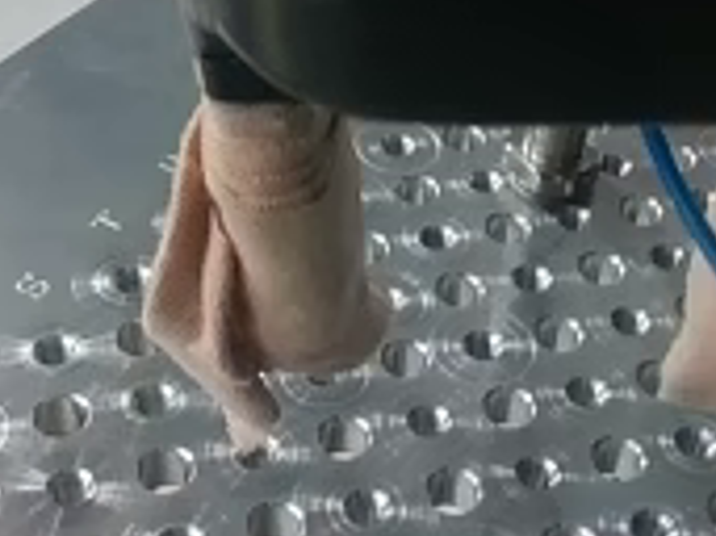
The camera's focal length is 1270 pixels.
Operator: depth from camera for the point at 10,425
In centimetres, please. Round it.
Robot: 21 centimetres
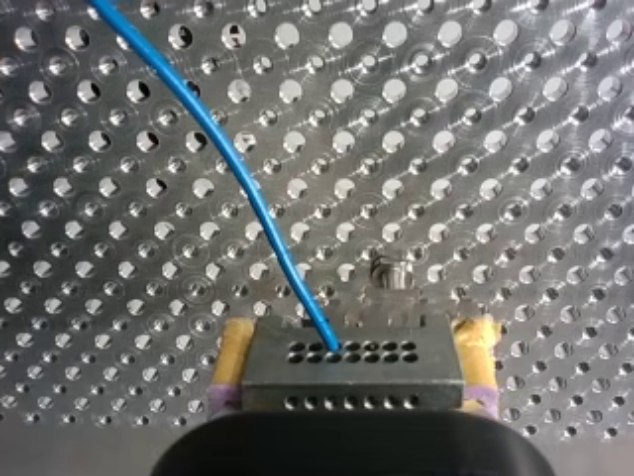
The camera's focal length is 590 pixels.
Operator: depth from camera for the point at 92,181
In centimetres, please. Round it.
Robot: 28 centimetres
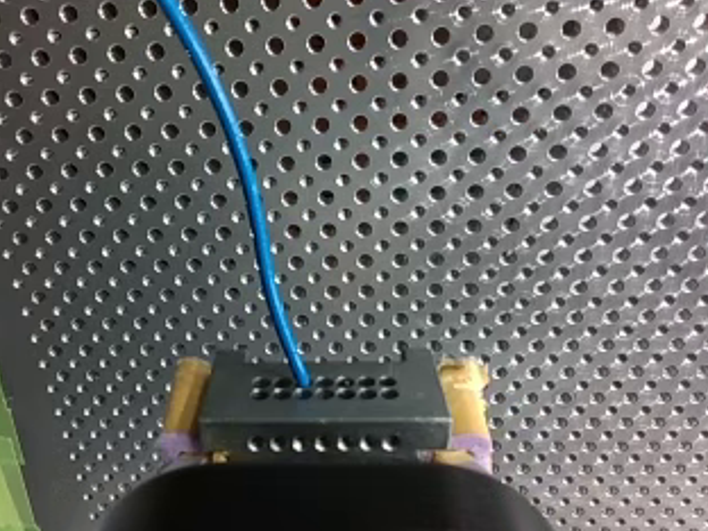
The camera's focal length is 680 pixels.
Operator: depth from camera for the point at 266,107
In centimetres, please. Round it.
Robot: 35 centimetres
